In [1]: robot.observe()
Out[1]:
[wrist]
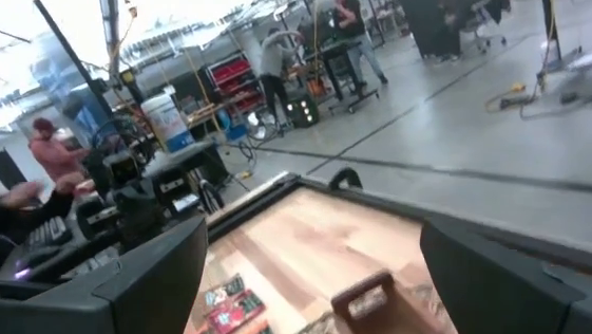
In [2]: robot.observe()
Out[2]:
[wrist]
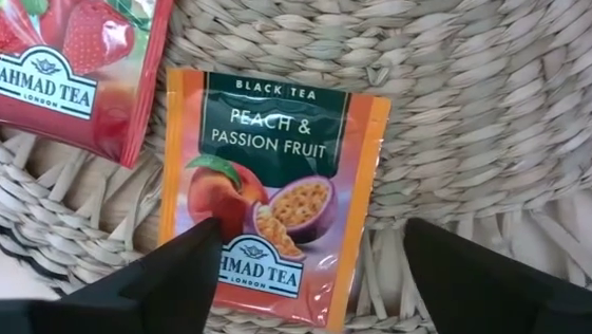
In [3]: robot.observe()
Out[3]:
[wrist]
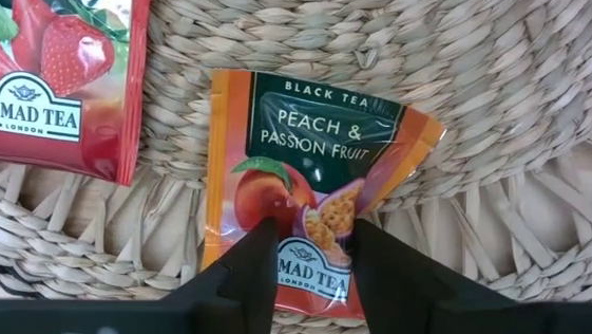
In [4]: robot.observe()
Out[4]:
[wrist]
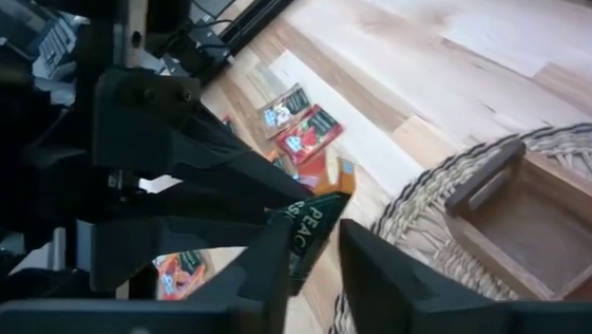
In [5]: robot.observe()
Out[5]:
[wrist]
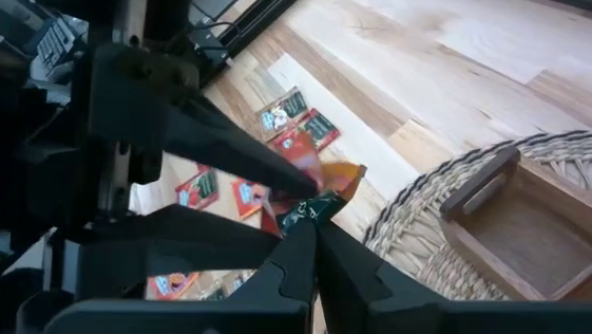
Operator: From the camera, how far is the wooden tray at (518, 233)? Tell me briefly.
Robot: Maybe 0.27 meters.
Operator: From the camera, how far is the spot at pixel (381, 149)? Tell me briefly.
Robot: That's 0.39 meters.
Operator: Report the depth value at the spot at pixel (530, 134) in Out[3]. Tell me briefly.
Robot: Roughly 0.11 meters from the viewpoint.
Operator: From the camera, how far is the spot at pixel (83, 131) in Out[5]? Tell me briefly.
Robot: It's 0.13 meters away.
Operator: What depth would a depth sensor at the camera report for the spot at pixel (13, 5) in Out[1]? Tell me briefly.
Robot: It's about 3.30 meters away.
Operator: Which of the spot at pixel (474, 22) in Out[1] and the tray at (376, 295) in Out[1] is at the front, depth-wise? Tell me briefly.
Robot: The nearer one is the tray at (376, 295) in Out[1].
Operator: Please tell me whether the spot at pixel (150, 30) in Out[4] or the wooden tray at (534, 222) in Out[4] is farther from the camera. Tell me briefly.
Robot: The wooden tray at (534, 222) in Out[4].
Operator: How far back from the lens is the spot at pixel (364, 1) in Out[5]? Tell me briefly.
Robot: 0.53 meters or so.
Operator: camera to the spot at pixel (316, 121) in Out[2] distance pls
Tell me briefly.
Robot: I'd say 0.10 meters.
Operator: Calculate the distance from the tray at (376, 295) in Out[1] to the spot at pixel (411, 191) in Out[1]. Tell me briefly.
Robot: About 2.12 meters, straight-line.
